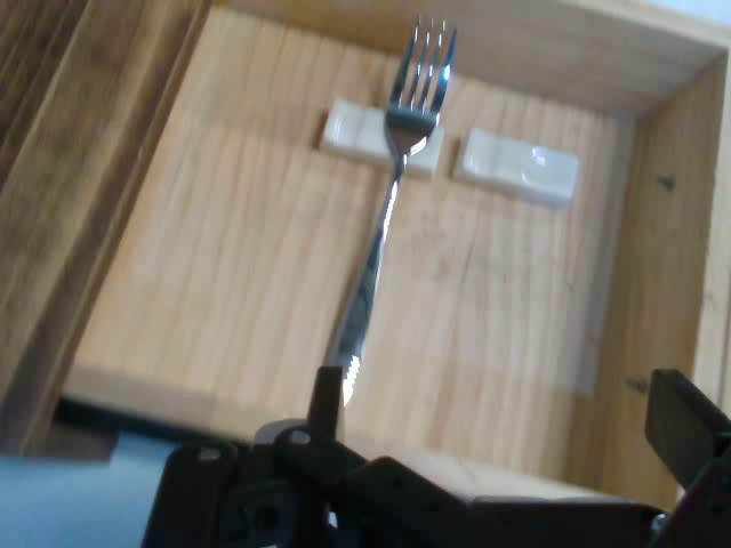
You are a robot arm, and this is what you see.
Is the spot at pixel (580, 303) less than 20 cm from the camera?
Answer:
No
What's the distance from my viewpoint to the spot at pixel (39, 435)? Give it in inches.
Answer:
Roughly 11.1 in.
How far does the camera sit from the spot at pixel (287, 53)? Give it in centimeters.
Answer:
The depth is 45.5 cm.
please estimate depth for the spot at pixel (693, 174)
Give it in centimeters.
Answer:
The camera is 38.7 cm from the spot at pixel (693, 174).
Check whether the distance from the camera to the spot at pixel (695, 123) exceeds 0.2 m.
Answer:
Yes
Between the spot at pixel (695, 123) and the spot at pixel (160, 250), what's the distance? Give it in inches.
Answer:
Approximately 12.6 in.
